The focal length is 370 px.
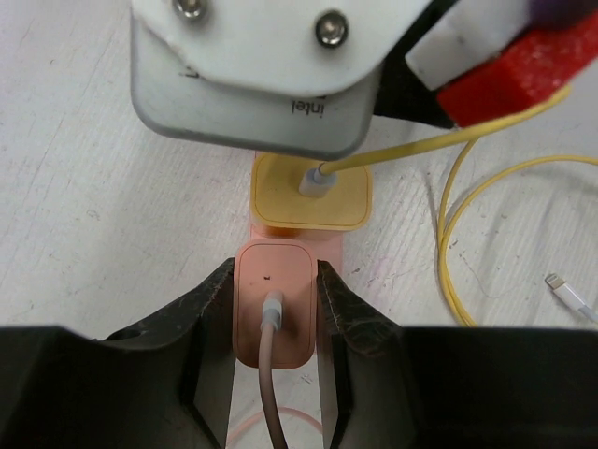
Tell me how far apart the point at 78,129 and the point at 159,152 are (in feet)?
0.16

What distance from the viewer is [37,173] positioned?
0.21m

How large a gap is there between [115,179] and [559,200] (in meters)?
0.25

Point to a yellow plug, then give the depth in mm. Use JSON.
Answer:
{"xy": [318, 181], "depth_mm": 113}

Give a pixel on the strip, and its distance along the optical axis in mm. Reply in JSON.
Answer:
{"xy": [331, 249], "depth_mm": 185}

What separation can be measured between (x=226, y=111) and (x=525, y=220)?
20.6 centimetres

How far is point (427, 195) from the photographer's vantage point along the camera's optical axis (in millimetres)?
208

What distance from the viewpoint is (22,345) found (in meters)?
0.03

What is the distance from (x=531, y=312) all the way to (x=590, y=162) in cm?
8.9

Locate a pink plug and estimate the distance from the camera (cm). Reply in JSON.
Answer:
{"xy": [274, 309], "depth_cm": 11.6}

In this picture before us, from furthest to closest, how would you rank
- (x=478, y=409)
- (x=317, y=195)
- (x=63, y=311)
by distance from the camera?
(x=63, y=311)
(x=317, y=195)
(x=478, y=409)

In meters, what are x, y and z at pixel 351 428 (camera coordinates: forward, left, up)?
(0.070, -0.011, -0.039)

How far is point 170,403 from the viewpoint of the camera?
0.06m

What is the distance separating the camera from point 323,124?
6.2 cm

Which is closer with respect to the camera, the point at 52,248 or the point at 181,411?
the point at 181,411

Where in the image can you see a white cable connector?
(570, 296)

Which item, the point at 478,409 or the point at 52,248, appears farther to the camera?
the point at 52,248

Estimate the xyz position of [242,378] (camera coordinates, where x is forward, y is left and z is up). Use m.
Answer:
(0.204, 0.028, -0.084)

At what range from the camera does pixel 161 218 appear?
0.21 m

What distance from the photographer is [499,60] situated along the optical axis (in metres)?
0.04

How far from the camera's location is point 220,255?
0.21m
